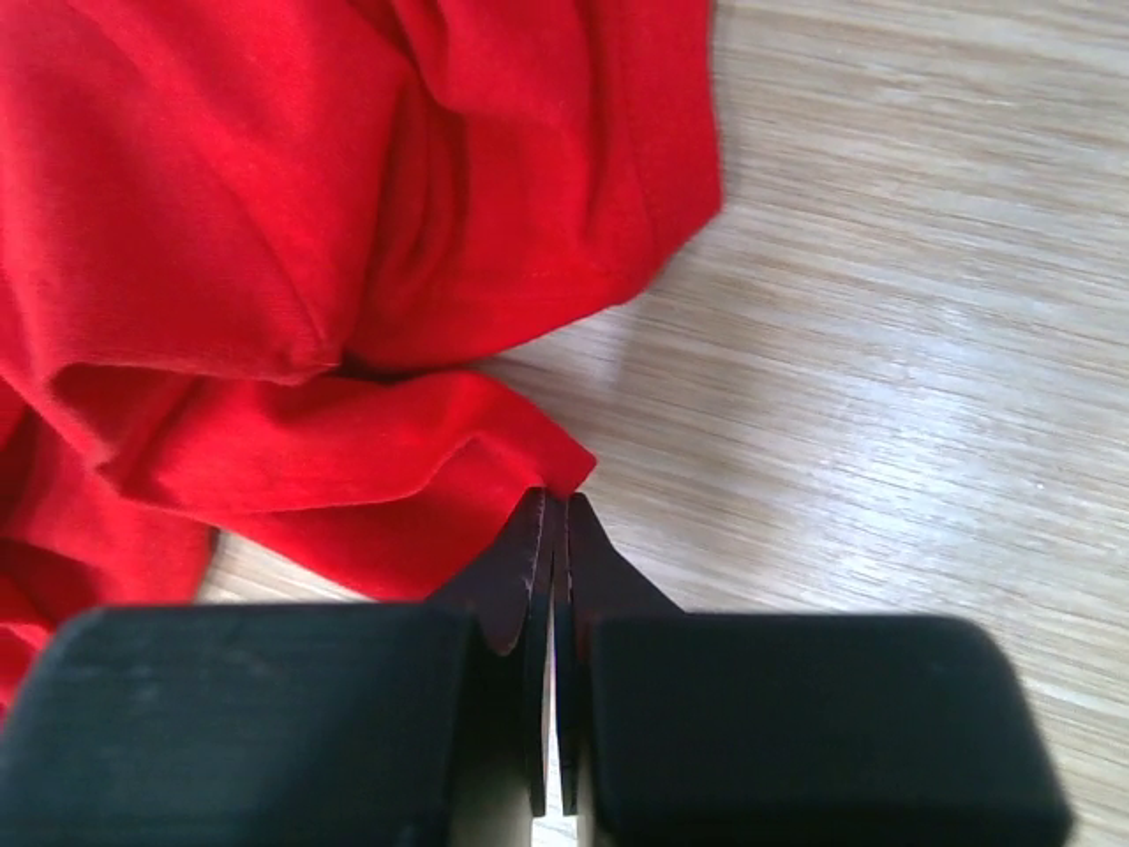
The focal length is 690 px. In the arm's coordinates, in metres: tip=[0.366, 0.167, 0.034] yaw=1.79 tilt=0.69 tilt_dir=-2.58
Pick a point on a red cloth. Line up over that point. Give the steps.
Red cloth: at (230, 212)
Going straight down, the gripper lands at: (576, 479)
Gap right in the picture: about -0.042 m
Gap up in the picture: about 0.060 m
Picture right, in the arm's axes = (cos(yaw), sin(yaw)) = (cos(1.79), sin(1.79)) = (-0.217, 0.976)
Picture up, in the arm's axes = (-sin(yaw), cos(yaw)) = (-0.976, -0.217)
Move = gap right * picture right + gap up * picture up = -0.042 * (-0.217, 0.976) + 0.060 * (-0.976, -0.217) = (-0.049, -0.054) m
Goal = tip + move = (0.366, 0.167) + (-0.049, -0.054) = (0.317, 0.113) m
Distance to move = sqrt((-0.049)^2 + (-0.054)^2) = 0.073 m
Lined up before moving (within 0.02 m)? 0.073 >= 0.02, so no
